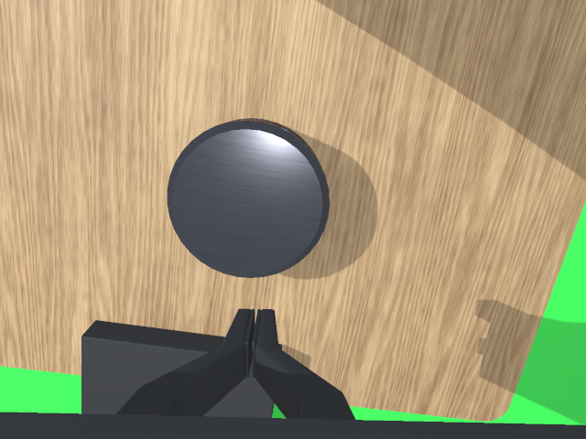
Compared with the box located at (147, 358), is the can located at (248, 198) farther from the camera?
Nope
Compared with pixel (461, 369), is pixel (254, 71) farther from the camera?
Nope
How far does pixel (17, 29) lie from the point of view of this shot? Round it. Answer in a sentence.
The range from the camera to pixel (17, 29) is 21 centimetres.
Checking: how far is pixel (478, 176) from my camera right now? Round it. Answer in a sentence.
Relative to the camera, pixel (478, 176) sits at a depth of 23 centimetres.
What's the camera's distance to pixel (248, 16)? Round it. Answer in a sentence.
Pixel (248, 16) appears at a camera distance of 21 centimetres.
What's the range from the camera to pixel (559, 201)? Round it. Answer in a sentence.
The camera sees pixel (559, 201) at a depth of 24 centimetres.
